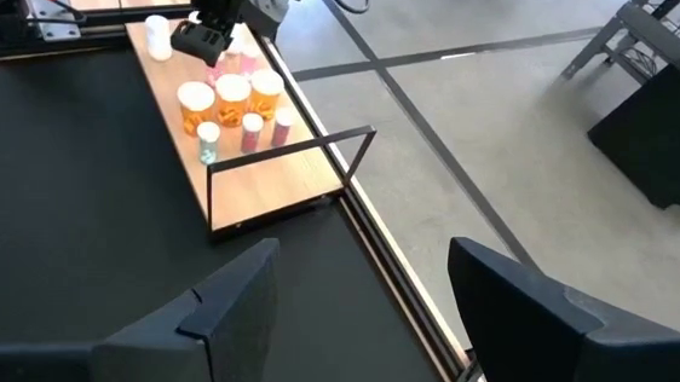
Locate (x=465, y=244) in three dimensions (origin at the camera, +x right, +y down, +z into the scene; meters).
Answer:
(0.032, 0.014, 0.100)

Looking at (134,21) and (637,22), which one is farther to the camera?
(637,22)

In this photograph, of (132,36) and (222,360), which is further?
(132,36)

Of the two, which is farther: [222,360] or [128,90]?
[128,90]

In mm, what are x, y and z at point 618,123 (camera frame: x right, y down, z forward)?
(1619, -390, 2281)

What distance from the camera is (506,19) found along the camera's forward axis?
3.044m

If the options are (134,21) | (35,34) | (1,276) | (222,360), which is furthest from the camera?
(134,21)

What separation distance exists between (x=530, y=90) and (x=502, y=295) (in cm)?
287.9

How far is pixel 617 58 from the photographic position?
256.4 cm

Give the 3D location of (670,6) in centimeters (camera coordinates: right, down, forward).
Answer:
(203.9, -113.6, 243.0)

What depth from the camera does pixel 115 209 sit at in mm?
533

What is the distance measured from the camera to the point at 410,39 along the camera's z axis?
8.382 feet

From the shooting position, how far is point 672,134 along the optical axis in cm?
208.6

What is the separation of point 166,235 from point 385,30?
7.679ft

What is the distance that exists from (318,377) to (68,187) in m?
0.419

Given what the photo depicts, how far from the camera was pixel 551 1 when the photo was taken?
11.319 ft

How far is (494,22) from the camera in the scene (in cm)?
296.7

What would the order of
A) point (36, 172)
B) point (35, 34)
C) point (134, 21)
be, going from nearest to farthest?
point (36, 172) < point (35, 34) < point (134, 21)

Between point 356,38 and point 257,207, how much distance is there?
211.8 cm

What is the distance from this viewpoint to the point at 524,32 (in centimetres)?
301.2

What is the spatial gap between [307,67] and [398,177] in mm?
808

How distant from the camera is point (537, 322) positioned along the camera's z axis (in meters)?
0.069

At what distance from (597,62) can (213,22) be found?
3444 millimetres
